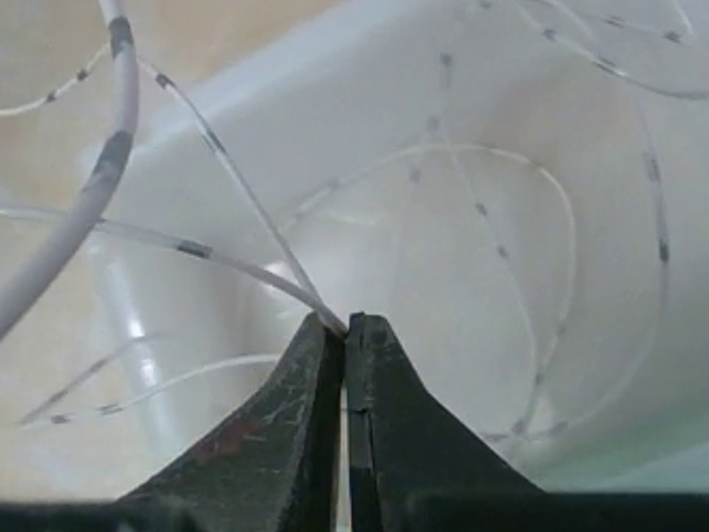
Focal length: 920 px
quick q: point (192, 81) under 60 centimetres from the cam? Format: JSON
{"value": true}
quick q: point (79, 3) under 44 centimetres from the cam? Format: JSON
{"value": true}
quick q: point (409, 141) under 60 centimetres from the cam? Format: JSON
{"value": true}
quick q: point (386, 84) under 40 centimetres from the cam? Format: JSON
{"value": true}
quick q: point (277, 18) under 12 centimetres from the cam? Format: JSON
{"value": false}
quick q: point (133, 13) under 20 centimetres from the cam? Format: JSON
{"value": false}
